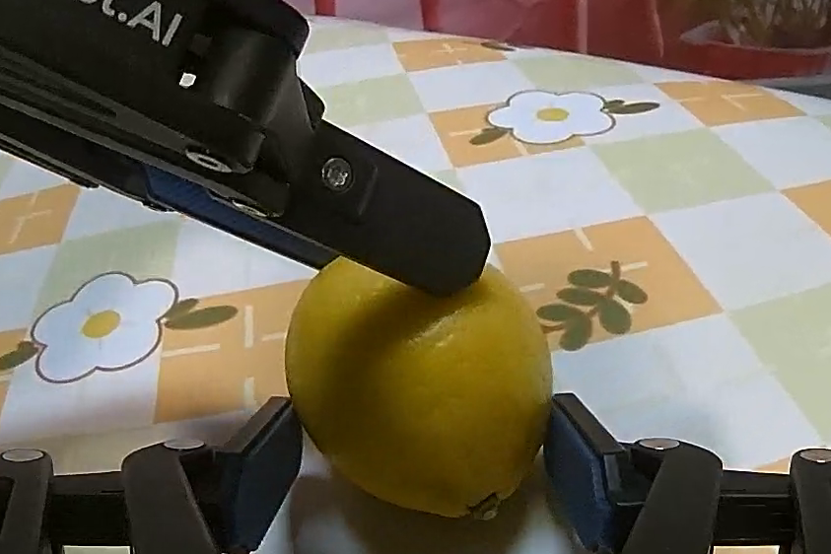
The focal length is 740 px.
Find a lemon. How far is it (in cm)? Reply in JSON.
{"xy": [426, 395], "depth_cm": 12.1}
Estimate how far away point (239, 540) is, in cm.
9.7
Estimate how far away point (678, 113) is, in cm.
30.2
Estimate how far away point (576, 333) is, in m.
0.199
